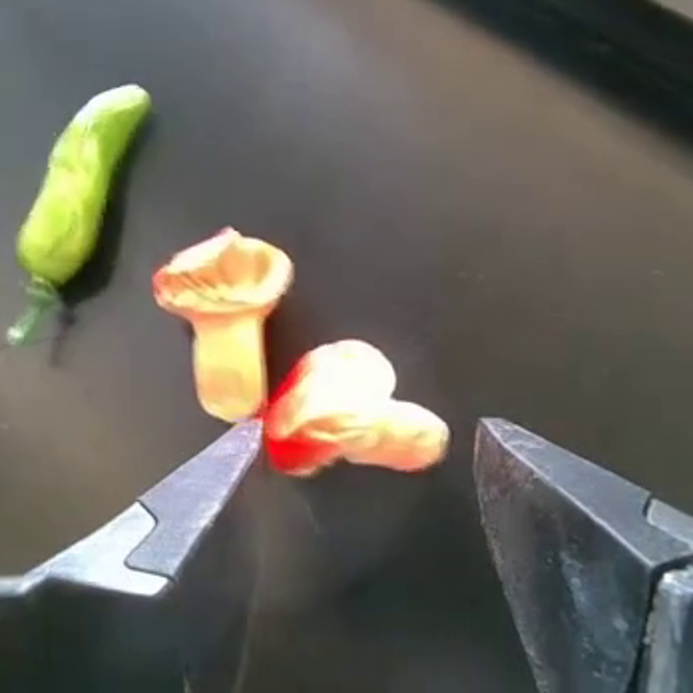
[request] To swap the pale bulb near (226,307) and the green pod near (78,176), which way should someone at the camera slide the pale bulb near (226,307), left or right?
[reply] left
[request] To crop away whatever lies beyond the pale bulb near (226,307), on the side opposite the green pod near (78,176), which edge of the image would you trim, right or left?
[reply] right
